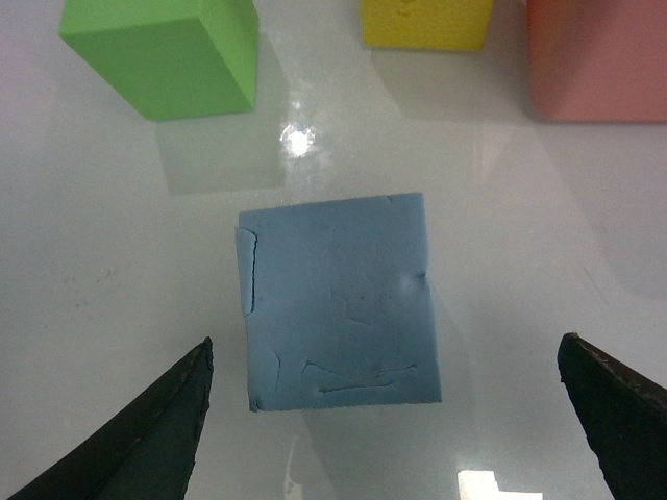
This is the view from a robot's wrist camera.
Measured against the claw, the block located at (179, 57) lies left.
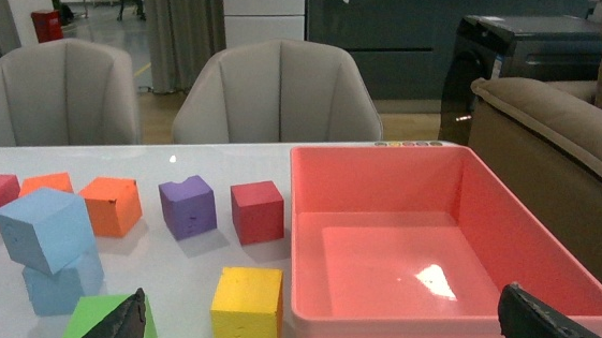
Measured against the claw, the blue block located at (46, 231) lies left.
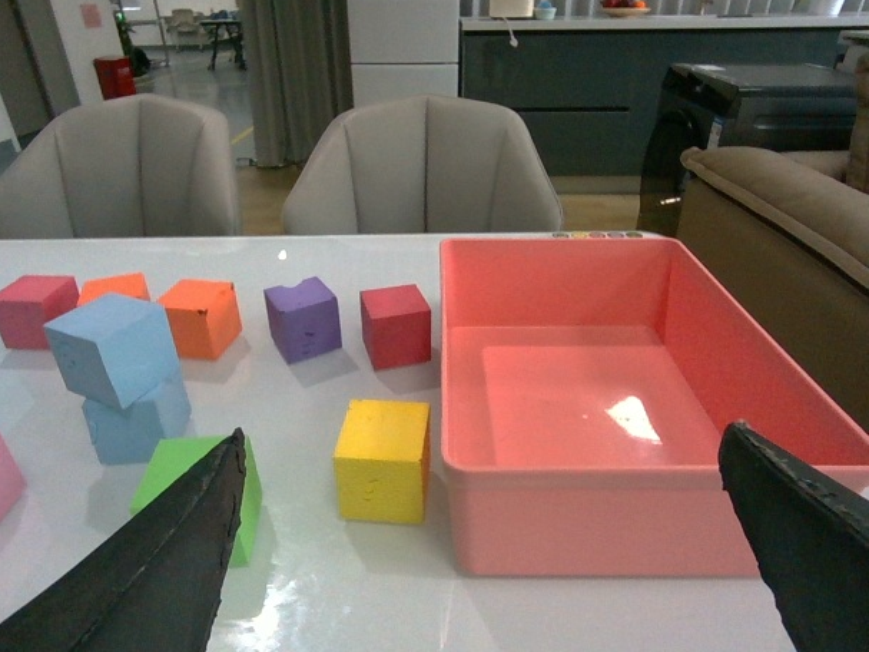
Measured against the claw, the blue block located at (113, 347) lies left.
